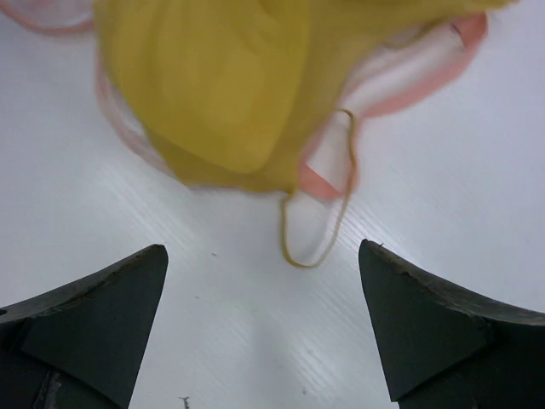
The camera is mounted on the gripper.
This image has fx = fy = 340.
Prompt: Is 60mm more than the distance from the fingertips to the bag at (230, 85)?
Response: No.

